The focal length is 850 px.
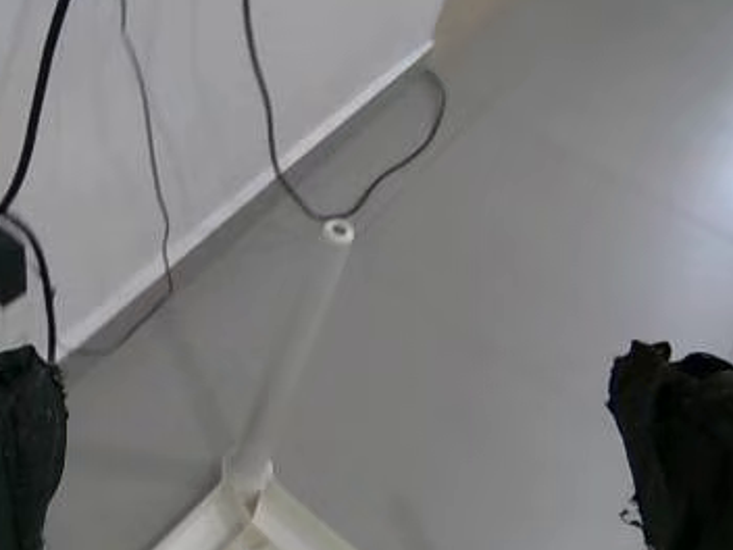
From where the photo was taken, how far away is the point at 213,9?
771 millimetres

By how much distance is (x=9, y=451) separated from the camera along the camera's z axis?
8.3 centimetres

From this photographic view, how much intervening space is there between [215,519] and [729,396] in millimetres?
833

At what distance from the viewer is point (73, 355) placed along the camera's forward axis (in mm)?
906

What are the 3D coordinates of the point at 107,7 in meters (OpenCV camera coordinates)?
(-0.195, -0.199, 0.624)

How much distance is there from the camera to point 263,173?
1118 millimetres

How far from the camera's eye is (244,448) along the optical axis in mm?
848

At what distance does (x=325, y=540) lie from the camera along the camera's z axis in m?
0.879

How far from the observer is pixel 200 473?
894 mm

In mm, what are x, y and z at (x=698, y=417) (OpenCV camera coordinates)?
(34, 15, 92)

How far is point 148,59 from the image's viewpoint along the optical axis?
0.719m

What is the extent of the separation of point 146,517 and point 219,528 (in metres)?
0.076

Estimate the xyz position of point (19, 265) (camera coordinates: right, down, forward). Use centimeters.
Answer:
(-28.0, -0.7, 65.9)

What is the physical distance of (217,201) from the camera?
1030 millimetres
